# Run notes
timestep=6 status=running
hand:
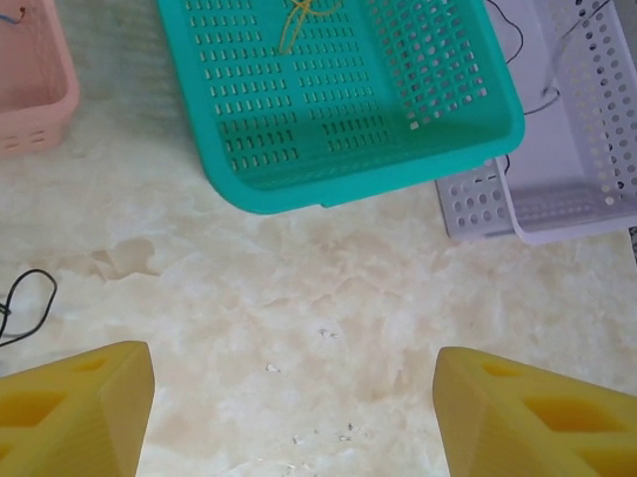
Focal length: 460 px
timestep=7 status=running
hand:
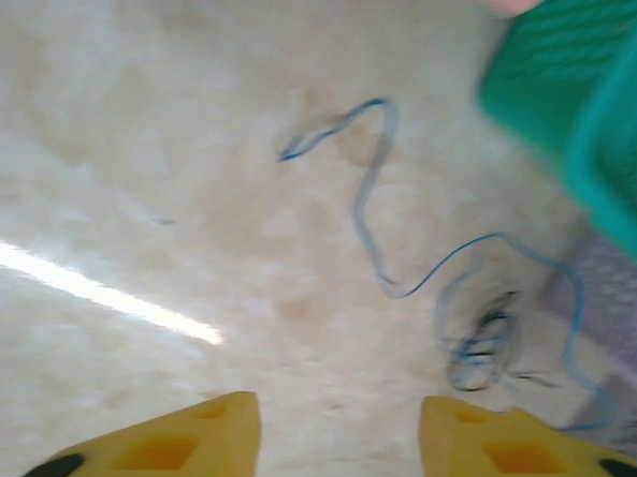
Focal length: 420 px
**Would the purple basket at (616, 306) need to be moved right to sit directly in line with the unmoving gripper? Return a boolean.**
false

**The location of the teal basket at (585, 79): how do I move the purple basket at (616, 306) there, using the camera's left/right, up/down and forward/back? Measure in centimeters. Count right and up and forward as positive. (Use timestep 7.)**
-13, 13, -17

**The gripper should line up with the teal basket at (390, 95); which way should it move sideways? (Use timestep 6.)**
right

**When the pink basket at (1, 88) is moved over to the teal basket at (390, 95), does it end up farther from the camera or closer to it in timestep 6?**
farther

